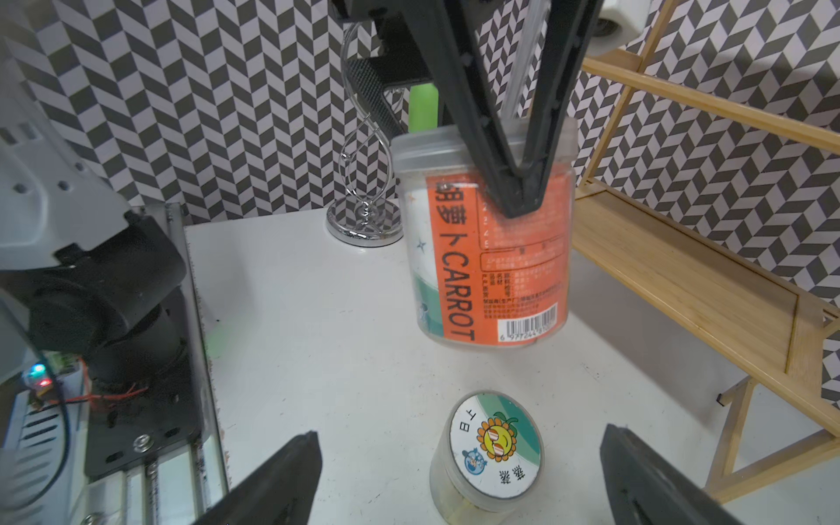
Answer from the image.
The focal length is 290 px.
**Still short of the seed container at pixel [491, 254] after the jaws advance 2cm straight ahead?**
Yes.

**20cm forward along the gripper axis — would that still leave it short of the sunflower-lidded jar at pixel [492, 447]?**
No.

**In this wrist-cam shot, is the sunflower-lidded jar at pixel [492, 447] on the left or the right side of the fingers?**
Right.

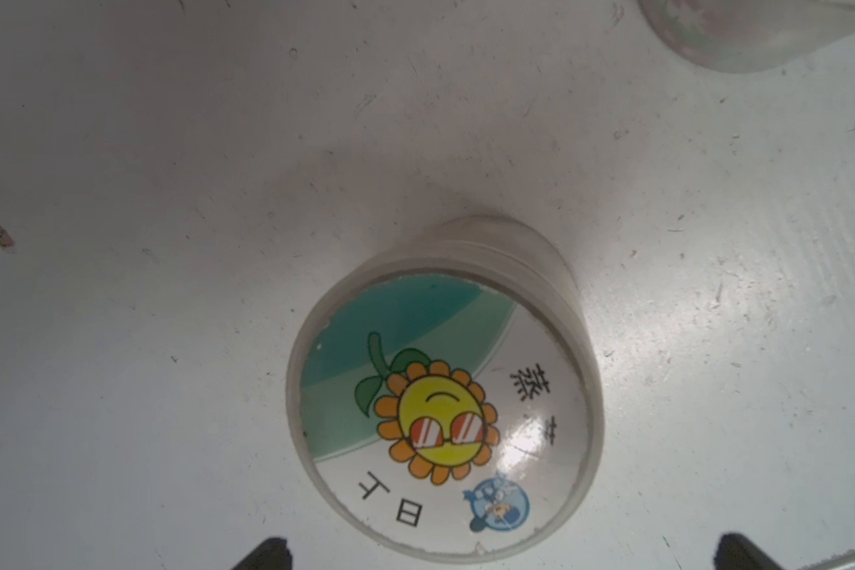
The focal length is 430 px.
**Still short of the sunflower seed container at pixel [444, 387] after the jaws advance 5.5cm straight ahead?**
No.

